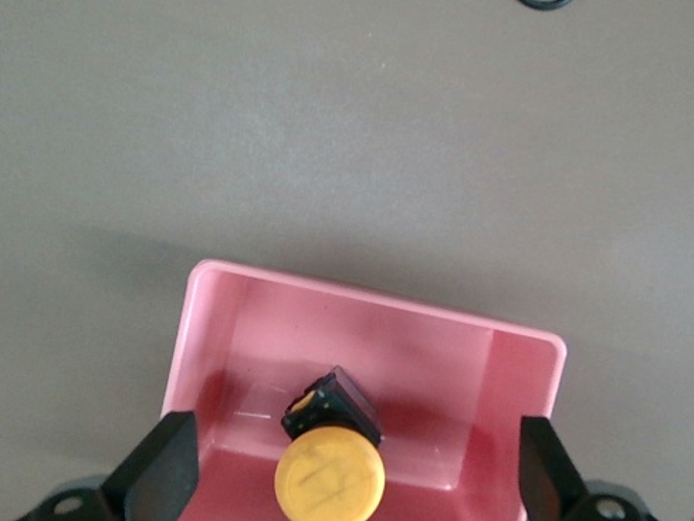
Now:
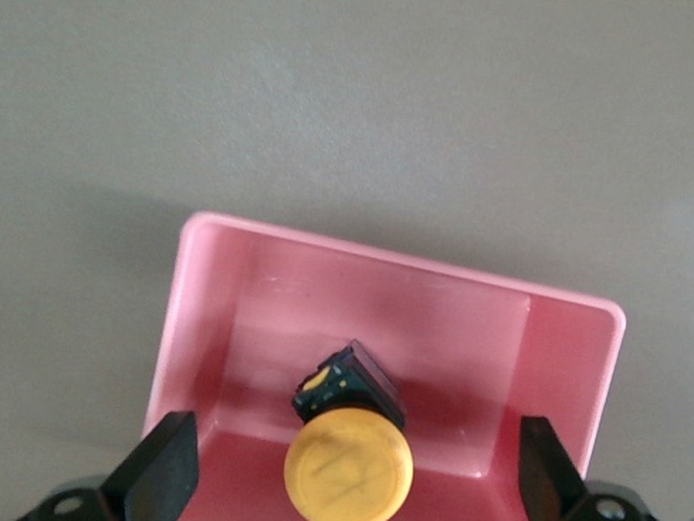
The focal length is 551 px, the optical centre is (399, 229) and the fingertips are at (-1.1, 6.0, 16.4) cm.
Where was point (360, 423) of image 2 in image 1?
[339, 439]
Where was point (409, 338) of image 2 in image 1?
[385, 365]
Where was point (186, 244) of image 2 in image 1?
[193, 287]
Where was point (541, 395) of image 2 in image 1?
[501, 415]
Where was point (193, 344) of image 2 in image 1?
[196, 372]
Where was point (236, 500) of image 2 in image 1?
[230, 508]
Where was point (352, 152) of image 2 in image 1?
[335, 200]
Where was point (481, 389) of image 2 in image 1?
[450, 410]
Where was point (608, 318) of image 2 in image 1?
[554, 349]
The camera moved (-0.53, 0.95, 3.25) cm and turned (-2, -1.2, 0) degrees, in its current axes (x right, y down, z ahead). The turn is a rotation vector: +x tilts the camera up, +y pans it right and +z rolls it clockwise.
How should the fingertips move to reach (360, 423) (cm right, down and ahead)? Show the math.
Match in image 1: (339, 439)
Lens distortion: small
Without the rotation = (339, 439) rotated by (2, 1.2, 0) degrees = (351, 417)
Parallax in x = 351 - 360 = -9 px, too small to triangulate
Estimated depth ≈ 16.6 cm
Right of the camera = (x - centre x) * depth / focal length = (360 - 399) * 16.6 / 551 = -1.2 cm
Down from the camera = (y - centre y) * depth / focal length = (423 - 229) * 16.6 / 551 = 5.8 cm
Offset = (right, down, depth) - fingertips = (-1.2, 5.8, 16.6) - (-1.1, 6.0, 16.4) = (-0.1, -0.2, 0.2) cm
Between the fingers? yes
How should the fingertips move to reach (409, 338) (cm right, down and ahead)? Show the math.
Match in image 1: (385, 365)
Lens distortion: small
Without the rotation = (385, 365) rotated by (2, 1.2, 0) degrees = (397, 345)
Parallax in x = 397 - 409 = -12 px
Pixels from centre = 397 - 399 = -2 px
Depth = (focal length * move right - pixels from centre * move ahead) / parallax = (551 * (-0.53) - (-2) * 3.25) / (-12) = (-292.03 - (-6.5)) / (-12) = -285.53 / (-12) = 23.8 cm
Right of the camera = (x - centre x) * depth / focal length = (409 - 399) * 23.8 / 551 = 0.4 cm
Down from the camera = (y - centre y) * depth / focal length = (338 - 229) * 23.8 / 551 = 4.7 cm
Offset = (right, down, depth) - fingertips = (0.4, 4.7, 23.8) - (-1.1, 6.0, 16.4) = (1.5, -1.3, 7.4) cm
Between the fingers? no
